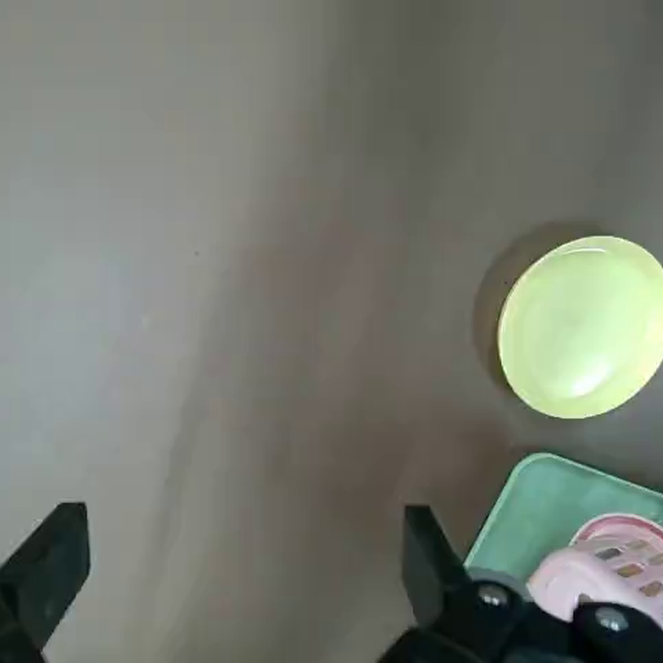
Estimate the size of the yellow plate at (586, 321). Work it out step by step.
Real size ≈ 18.6 cm
Edges: (518, 395), (655, 258)
Size in pixels = √((655 - 518)² + (395 - 258)²) = 194 px
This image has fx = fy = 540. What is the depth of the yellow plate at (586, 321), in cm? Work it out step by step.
Distance from the camera = focal length · real size / size in pixels = 540 · 18.6 / 194 = 51.8 cm
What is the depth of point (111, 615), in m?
0.57
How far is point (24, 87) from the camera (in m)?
0.44
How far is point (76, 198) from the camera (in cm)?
46.8
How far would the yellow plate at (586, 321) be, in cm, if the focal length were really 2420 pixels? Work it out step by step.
Distance from the camera = focal length · real size / size in pixels = 2420 · 18.6 / 194 = 232.0 cm
